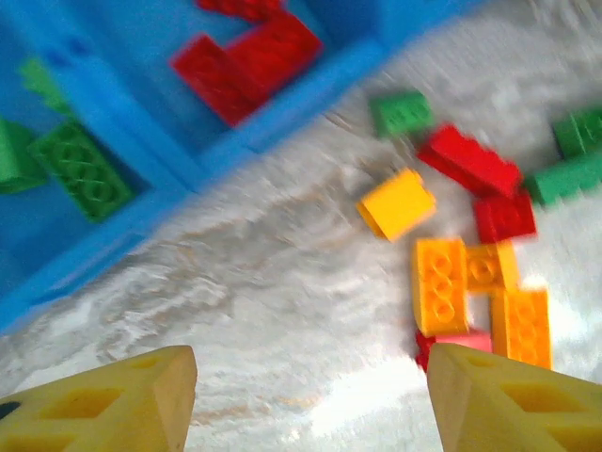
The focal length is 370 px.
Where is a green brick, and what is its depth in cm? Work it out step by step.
Pixel: (71, 155)
Opposite edges: (64, 186), (102, 153)
Apparent span = √((102 − 64)² + (186 − 153)²) = 50 px
True span ≈ 3.3 cm
Distance from the camera = focal length × true span / apparent span = 370 × 3.3 / 50 = 24.4 cm
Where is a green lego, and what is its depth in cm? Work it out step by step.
Pixel: (22, 173)
Opposite edges: (23, 127), (23, 190)
Apparent span = 190 − 127 = 63 px
True span ≈ 4.3 cm
Distance from the camera = focal length × true span / apparent span = 370 × 4.3 / 63 = 25.3 cm
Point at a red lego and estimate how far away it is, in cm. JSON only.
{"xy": [473, 165], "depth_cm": 24.5}
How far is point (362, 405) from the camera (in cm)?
27.2
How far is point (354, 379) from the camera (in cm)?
27.2
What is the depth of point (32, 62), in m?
0.214
